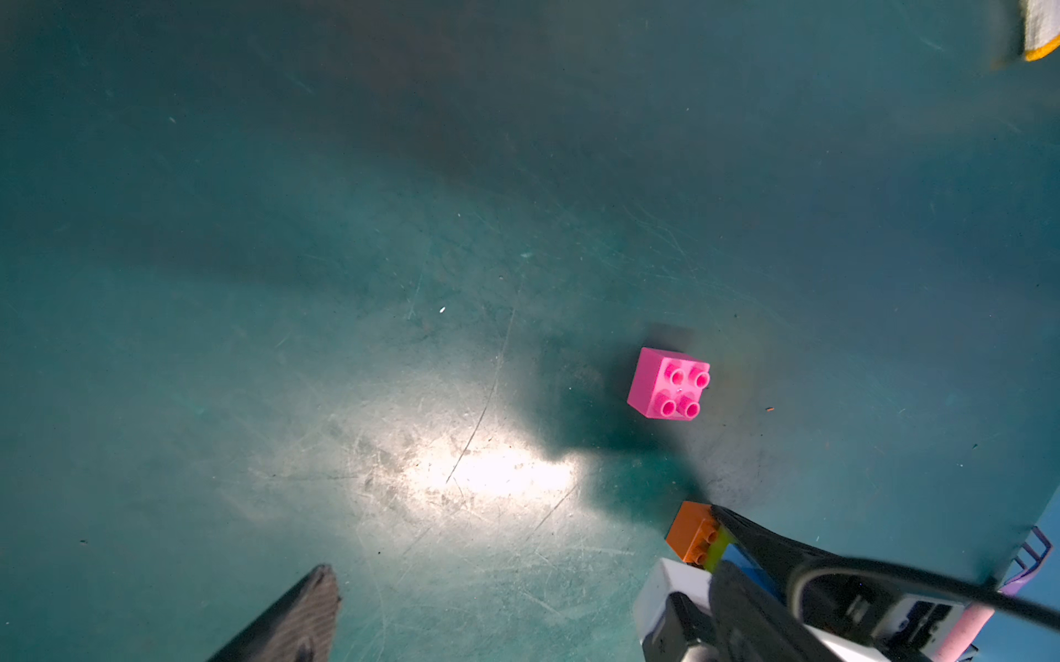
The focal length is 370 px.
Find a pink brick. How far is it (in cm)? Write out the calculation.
Location: (671, 378)
Endpoints: (634, 376), (700, 395)
Size in the image = sqrt((700 - 634)^2 + (395 - 376)^2) = 69 px
True size: about 3.6 cm
Distance = focal length * true size / size in the image = 370 * 3.6 / 69 = 19.3 cm
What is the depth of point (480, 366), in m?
0.180
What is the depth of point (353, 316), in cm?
15.6
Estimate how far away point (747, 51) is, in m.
0.172
